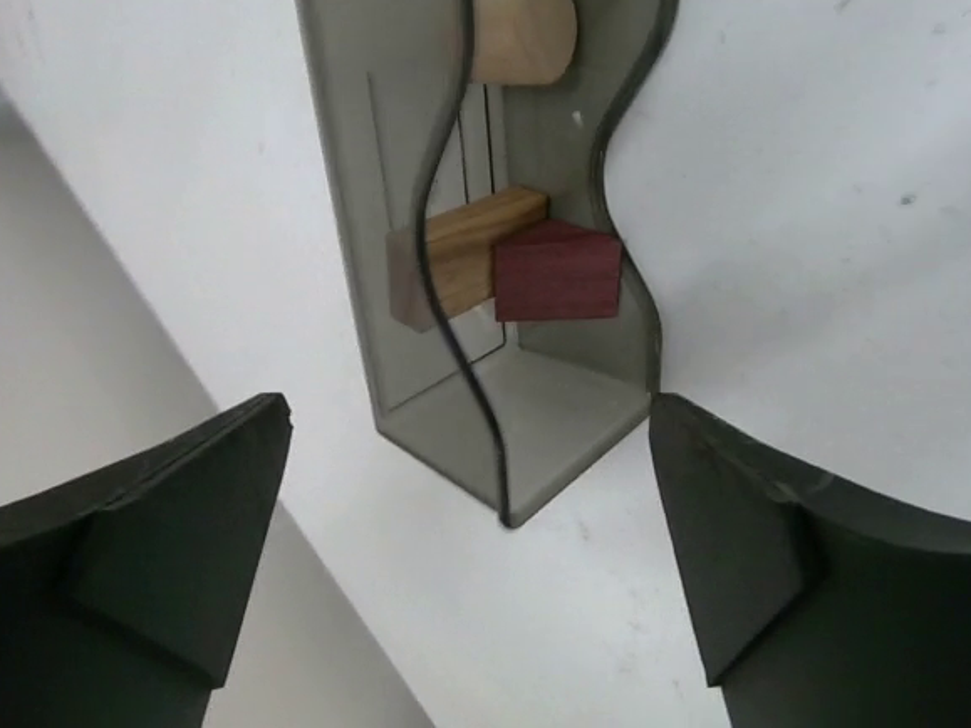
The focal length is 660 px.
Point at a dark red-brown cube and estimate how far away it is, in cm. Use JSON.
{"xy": [557, 270], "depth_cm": 21.2}
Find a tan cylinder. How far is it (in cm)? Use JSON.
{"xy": [527, 19], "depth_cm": 17.5}
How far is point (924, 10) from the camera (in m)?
0.142
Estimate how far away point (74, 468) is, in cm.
51.6
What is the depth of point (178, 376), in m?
0.594
